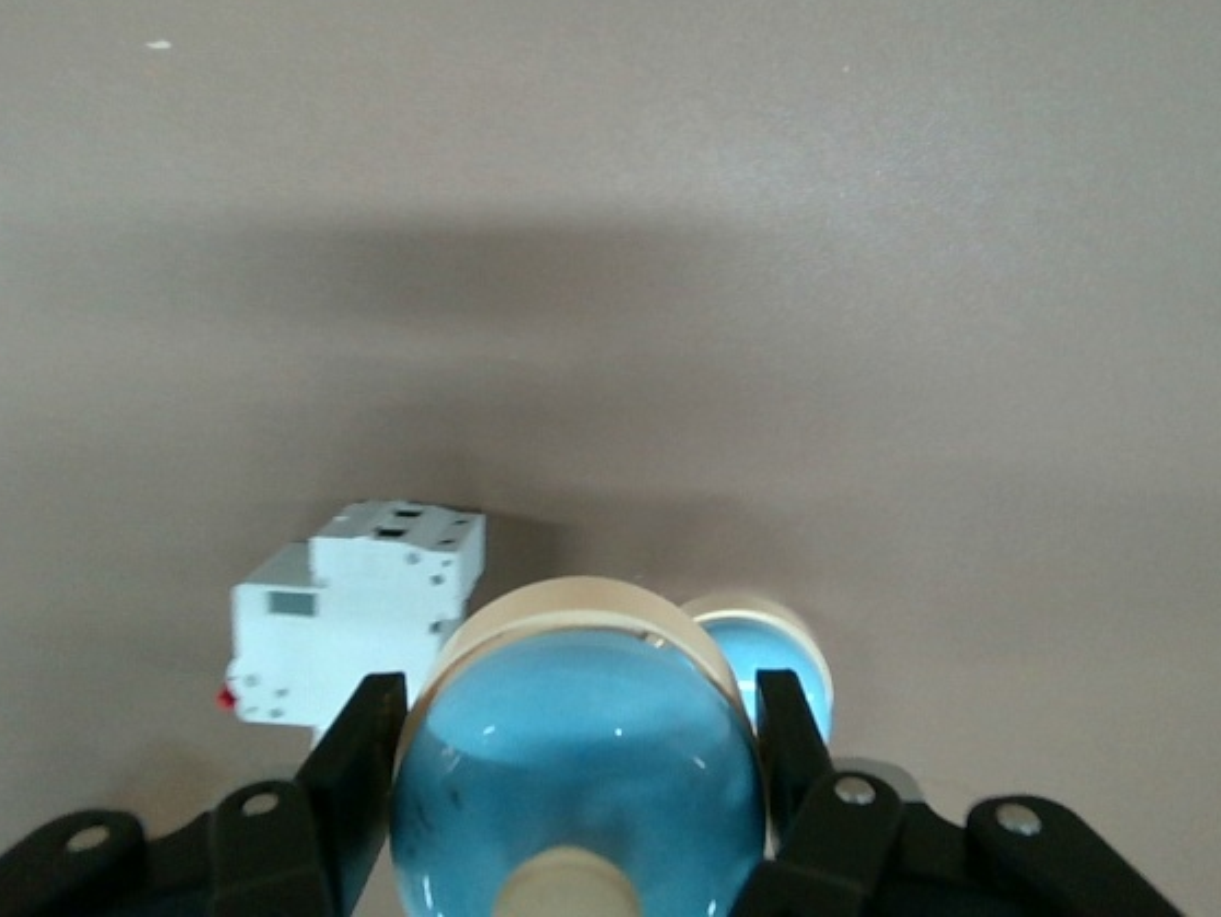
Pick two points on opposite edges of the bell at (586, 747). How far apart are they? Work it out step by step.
Actual span ≈ 5.6 cm
Edges: (399, 747), (756, 747)
Span in the image = 756 - 399 = 357 px
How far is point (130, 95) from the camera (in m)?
0.253
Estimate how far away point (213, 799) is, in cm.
29.6
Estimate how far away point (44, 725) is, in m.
0.292
